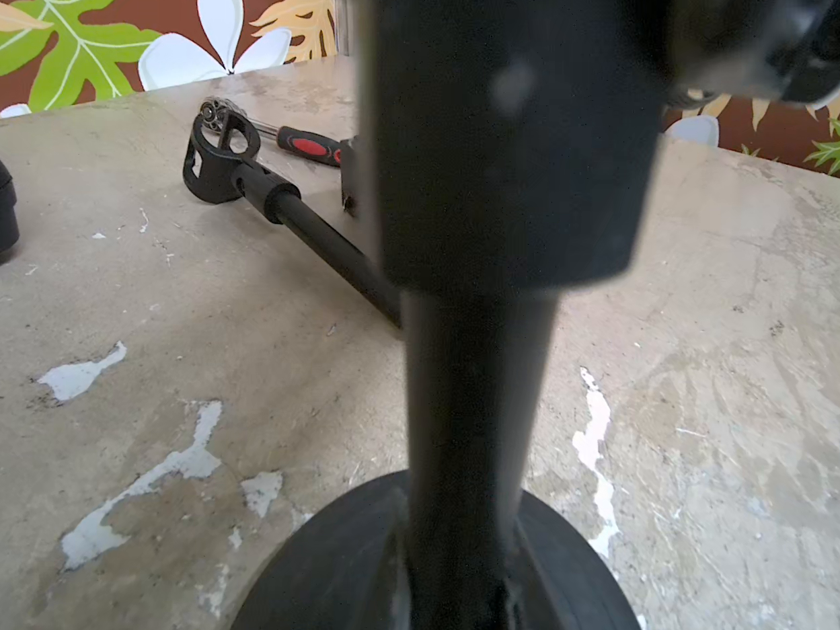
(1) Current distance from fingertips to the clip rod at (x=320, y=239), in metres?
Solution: 0.180 m
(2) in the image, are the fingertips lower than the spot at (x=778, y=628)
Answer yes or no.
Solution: no
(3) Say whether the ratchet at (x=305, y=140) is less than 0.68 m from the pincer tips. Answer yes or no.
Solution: yes
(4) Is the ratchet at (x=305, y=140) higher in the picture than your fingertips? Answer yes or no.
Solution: yes
